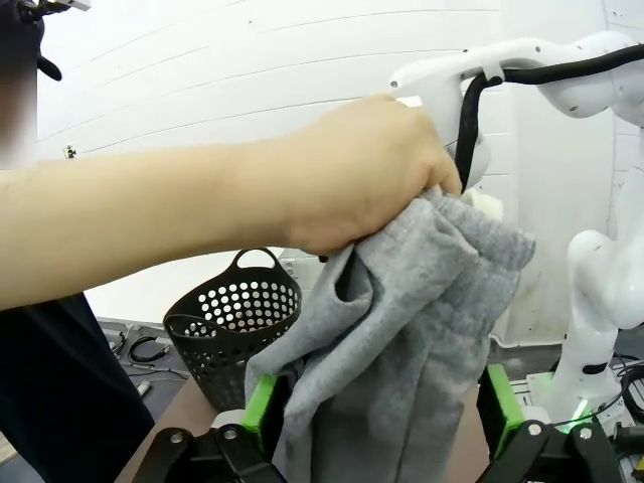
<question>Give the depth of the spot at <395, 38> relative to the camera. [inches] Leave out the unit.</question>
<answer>56.5</answer>
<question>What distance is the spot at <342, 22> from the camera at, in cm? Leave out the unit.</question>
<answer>144.6</answer>
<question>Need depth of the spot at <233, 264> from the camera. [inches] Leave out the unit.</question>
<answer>28.7</answer>
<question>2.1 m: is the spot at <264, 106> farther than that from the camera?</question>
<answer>No.</answer>
